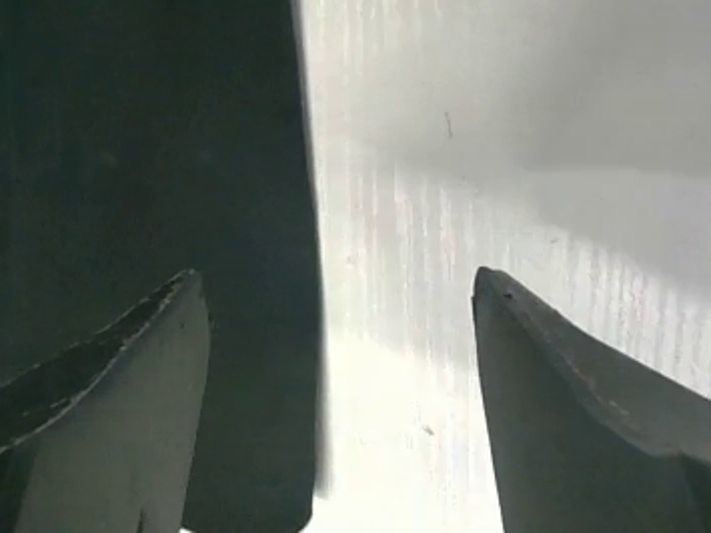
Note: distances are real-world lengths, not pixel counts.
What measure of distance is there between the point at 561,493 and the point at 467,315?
0.097 m

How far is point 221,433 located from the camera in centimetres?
23.0

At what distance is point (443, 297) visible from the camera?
0.622 feet

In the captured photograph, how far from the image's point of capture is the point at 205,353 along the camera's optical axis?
146 mm

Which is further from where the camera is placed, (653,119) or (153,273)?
(153,273)

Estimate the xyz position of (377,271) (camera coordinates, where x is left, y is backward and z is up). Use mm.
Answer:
(-5, -195, -1)

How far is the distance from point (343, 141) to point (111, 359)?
0.099 meters

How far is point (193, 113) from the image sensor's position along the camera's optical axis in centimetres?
19.2

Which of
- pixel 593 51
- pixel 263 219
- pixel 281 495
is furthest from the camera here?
pixel 281 495

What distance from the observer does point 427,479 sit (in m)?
0.217

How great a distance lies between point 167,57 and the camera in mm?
189

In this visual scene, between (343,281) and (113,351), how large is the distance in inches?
4.11

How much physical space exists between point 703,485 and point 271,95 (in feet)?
0.478

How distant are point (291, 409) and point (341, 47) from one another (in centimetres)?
10.1

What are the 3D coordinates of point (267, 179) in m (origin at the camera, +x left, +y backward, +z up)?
(0.022, -0.193, 0.022)

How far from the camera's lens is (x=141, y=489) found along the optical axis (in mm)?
102

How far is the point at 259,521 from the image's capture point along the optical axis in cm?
23.8

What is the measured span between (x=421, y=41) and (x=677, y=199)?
0.202 ft

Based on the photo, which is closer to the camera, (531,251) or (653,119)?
(653,119)

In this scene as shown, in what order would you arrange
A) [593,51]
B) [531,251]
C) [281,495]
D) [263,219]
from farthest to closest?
[281,495]
[263,219]
[531,251]
[593,51]

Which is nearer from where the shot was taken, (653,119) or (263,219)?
(653,119)

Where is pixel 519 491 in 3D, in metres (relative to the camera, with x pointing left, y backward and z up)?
(-0.023, -0.114, -0.032)

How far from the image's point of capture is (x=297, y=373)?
0.707 ft
